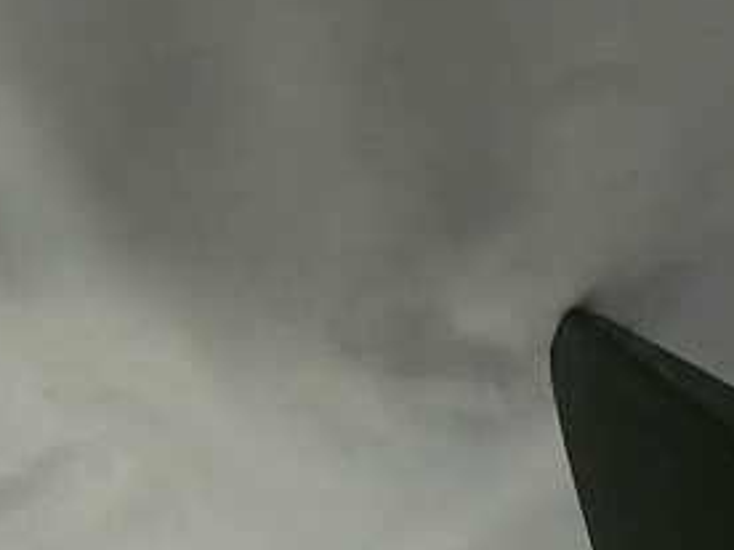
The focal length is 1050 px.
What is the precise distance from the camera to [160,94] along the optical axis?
13.5 cm

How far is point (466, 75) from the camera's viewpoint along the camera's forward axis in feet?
0.42

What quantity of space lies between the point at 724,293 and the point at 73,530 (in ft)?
0.45

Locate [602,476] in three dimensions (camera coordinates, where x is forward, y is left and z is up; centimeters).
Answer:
(13.4, -2.9, -2.5)

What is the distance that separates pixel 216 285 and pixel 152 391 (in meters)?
0.03

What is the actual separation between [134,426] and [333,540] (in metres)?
0.04

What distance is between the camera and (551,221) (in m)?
0.14

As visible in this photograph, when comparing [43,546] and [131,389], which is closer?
[131,389]

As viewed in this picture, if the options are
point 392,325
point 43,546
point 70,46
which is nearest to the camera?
point 70,46

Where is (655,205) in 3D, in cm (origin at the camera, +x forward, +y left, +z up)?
(13.7, -3.7, 0.9)

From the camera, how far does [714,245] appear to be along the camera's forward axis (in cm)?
14.0

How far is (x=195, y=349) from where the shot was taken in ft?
0.55

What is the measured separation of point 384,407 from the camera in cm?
17.2

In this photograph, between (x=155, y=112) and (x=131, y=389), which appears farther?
(x=131, y=389)

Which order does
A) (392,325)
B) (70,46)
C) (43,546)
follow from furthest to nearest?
(43,546), (392,325), (70,46)

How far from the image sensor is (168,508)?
0.661 ft

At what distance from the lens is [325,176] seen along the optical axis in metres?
0.14

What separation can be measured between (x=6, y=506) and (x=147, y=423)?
0.05 m

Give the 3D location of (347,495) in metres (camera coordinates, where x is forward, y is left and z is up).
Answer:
(0.190, 0.004, -0.039)

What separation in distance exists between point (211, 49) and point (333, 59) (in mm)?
16

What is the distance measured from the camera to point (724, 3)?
0.12 metres
